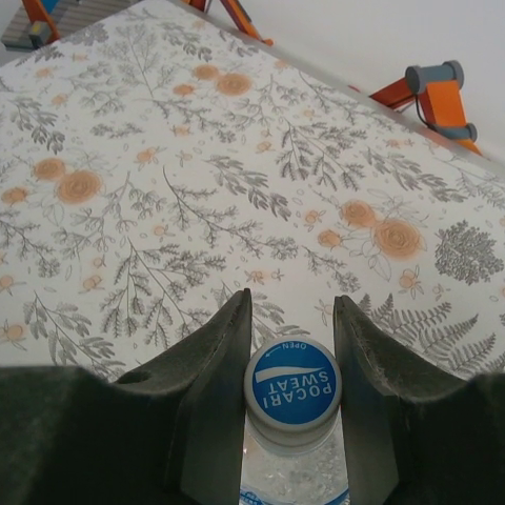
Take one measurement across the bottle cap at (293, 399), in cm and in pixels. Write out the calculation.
True span: about 3.3 cm
Opposite edges: (293, 338), (293, 452)
Apparent span = 452 - 338 = 114 px
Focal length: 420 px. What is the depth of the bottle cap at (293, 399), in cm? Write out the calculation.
Distance from the camera = focal length * true span / apparent span = 420 * 3.3 / 114 = 12.2 cm
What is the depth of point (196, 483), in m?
0.073
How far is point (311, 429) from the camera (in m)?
0.117
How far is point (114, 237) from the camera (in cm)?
35.1
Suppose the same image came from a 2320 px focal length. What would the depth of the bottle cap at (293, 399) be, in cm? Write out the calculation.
Distance from the camera = focal length * true span / apparent span = 2320 * 3.3 / 114 = 67.2 cm
